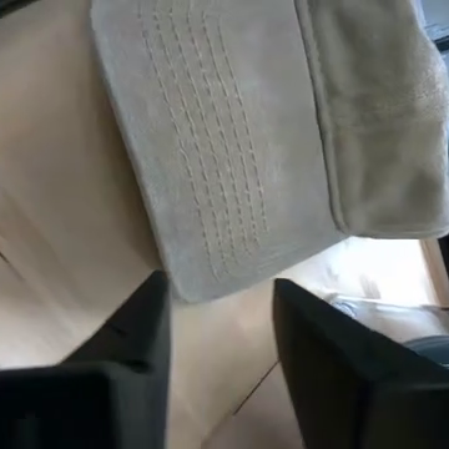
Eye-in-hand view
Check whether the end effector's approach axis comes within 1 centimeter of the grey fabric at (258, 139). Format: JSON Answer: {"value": false}
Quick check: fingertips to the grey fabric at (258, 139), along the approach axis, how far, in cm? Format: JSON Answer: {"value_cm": 6.4}
